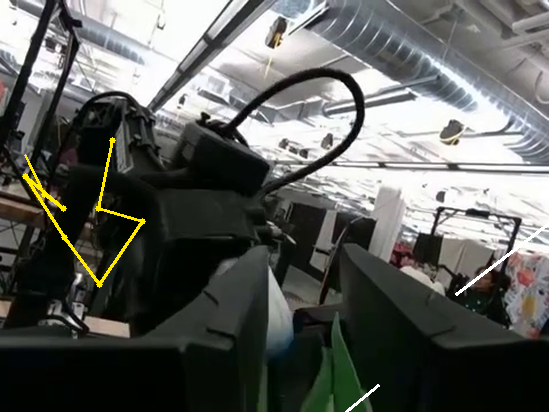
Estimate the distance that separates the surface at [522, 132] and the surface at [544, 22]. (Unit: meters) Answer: approx 1.25 meters
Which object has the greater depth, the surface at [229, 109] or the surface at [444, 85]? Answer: The surface at [229, 109] is deeper.
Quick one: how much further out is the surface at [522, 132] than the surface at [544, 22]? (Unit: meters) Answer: by 1.02 meters
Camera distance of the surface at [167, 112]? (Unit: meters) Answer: 5.11 meters from the camera.
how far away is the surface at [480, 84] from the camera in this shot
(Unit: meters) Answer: Somewhere near 3.10 meters.
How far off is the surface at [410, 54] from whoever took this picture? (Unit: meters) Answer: Roughly 2.86 meters.
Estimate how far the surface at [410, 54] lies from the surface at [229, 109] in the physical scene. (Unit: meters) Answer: Roughly 2.88 meters in a straight line.
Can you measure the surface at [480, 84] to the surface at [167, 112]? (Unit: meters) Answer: Around 3.79 meters.
